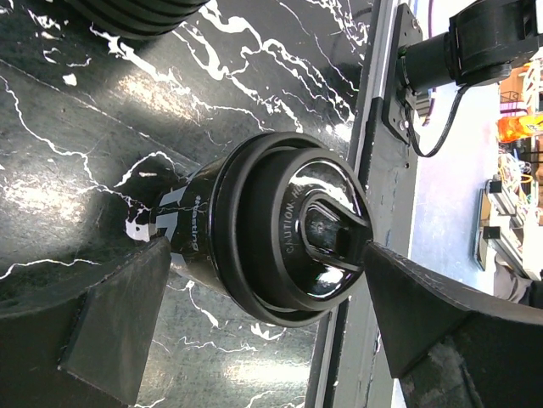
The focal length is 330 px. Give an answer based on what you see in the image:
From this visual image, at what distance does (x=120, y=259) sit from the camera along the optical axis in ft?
0.370

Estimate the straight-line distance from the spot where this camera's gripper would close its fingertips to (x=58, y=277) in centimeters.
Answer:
11.4

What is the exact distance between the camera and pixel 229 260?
12.4 cm

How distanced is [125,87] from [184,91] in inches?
1.62

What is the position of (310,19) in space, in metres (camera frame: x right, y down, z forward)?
(0.038, -0.188, 0.330)

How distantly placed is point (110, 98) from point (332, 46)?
0.251 meters

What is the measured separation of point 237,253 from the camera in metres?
0.124

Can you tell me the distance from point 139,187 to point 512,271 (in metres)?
1.054

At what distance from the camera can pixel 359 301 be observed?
0.364 m

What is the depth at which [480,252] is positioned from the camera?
67.4 centimetres

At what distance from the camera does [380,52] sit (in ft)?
1.413

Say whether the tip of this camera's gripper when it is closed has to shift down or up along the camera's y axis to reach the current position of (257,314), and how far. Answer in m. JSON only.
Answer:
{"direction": "down", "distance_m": 0.025}

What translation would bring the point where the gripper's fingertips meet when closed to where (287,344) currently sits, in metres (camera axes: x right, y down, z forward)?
(0.014, 0.100, 0.137)

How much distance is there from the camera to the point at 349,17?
0.384 metres

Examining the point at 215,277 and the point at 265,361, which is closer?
the point at 215,277

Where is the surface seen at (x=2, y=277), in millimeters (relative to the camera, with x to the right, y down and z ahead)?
(-129, 33, 156)

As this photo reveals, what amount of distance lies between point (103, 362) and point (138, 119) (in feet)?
0.510

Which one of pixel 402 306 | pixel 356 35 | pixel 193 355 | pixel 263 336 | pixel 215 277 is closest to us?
pixel 402 306

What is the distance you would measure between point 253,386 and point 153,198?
165 millimetres

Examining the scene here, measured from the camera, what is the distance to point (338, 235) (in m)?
0.158

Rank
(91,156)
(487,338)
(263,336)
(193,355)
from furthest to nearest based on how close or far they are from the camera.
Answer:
(263,336)
(193,355)
(91,156)
(487,338)

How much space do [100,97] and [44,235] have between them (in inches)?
3.25

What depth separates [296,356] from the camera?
294 millimetres

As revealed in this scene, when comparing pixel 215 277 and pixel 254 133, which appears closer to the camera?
pixel 215 277

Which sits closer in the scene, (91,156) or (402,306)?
(402,306)

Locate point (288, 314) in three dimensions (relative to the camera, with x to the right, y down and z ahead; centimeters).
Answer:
(0.7, 4.7, 14.5)

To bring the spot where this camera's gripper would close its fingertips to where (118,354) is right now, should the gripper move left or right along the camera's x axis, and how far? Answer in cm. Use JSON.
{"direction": "left", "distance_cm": 4.4}
